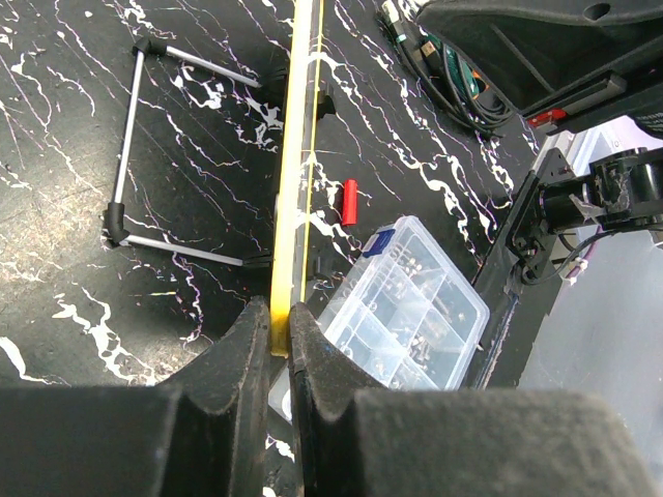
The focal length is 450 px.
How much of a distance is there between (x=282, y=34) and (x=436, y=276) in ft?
0.838

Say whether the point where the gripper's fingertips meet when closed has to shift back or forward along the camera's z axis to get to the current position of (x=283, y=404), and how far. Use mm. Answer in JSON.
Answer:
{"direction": "forward", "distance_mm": 159}

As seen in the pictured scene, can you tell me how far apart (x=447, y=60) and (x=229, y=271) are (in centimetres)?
34.5

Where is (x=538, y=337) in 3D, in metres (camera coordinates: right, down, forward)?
(0.246, 0.107, 0.562)

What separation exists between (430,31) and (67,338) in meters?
0.272

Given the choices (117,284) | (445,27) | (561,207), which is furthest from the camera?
(561,207)

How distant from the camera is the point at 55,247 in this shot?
26.0cm

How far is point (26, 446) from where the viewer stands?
0.029m

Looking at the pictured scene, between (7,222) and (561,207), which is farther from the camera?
(561,207)

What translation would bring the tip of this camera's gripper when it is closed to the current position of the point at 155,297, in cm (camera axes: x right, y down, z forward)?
(-10.1, 1.4, 14.5)

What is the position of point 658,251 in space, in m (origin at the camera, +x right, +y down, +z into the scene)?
(0.564, 0.005, 0.832)

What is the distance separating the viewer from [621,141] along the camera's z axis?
77.1 cm

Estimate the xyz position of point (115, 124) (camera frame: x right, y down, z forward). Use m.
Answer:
(-0.149, -0.085, 0.294)

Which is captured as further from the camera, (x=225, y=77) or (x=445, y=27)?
(x=225, y=77)

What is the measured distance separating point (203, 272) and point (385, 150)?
23.1cm

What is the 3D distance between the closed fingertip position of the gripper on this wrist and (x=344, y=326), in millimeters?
197

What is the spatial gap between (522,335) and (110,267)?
0.461 meters

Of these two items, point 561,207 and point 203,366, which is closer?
point 203,366

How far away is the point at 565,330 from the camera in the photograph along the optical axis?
602 mm

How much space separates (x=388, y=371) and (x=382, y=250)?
0.097 meters

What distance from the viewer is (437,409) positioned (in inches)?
1.33

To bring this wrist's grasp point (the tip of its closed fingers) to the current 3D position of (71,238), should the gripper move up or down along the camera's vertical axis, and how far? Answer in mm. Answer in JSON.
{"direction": "up", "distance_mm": 25}

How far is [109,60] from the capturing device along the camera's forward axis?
298 millimetres

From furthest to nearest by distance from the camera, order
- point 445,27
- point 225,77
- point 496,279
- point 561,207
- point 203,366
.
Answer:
point 561,207
point 496,279
point 225,77
point 445,27
point 203,366

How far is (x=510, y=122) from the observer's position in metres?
0.604

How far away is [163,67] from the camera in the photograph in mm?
322

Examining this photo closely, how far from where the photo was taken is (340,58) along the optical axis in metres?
0.436
